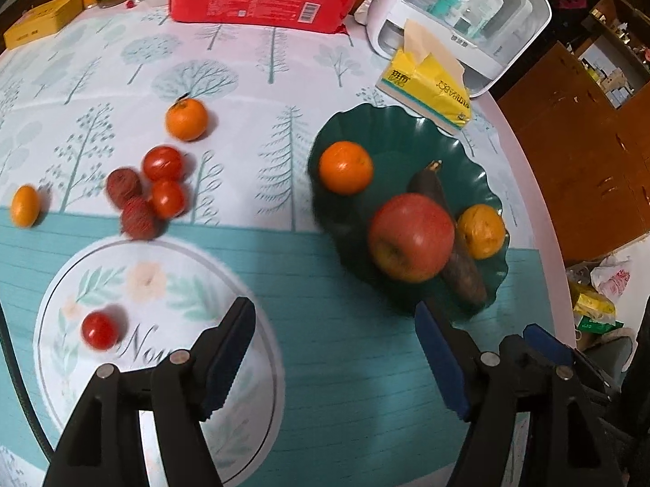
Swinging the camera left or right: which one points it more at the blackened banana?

right

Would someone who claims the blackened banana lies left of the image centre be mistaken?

yes

